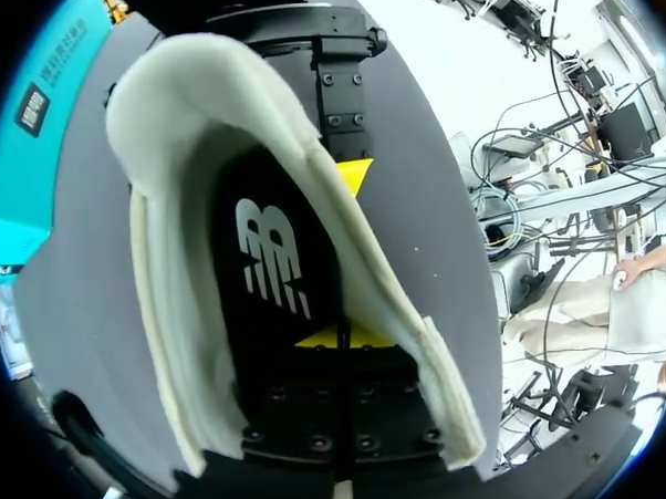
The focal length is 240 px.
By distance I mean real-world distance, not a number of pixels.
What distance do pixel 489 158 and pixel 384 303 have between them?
2.962 ft

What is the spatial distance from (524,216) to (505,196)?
0.375ft

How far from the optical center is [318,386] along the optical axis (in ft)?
0.235

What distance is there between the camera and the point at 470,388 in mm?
166

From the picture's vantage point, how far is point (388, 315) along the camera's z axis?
8.8 cm

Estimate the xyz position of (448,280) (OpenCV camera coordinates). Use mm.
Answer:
(89, 25, 164)

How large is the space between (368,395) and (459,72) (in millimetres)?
1807

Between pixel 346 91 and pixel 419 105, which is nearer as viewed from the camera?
pixel 346 91

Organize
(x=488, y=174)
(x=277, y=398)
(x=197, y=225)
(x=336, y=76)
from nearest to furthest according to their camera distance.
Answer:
1. (x=277, y=398)
2. (x=336, y=76)
3. (x=197, y=225)
4. (x=488, y=174)

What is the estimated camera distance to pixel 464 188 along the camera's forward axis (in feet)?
0.564

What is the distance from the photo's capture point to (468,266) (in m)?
0.169

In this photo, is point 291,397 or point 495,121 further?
point 495,121

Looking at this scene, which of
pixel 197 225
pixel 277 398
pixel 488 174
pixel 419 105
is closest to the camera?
pixel 277 398

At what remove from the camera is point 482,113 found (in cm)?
105.7

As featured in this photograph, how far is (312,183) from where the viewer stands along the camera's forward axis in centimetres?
7.5

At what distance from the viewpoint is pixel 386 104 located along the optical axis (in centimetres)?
16.3

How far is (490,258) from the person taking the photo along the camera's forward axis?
83.4cm

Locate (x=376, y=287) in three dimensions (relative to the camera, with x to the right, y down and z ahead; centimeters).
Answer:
(1.7, 1.4, 8.7)

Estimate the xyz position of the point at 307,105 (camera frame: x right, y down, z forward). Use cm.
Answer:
(-2.1, -10.8, 15.1)

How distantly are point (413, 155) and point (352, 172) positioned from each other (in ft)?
0.285

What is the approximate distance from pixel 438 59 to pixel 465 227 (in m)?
1.619

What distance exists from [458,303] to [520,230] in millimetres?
875

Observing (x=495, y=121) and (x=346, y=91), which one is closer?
(x=346, y=91)
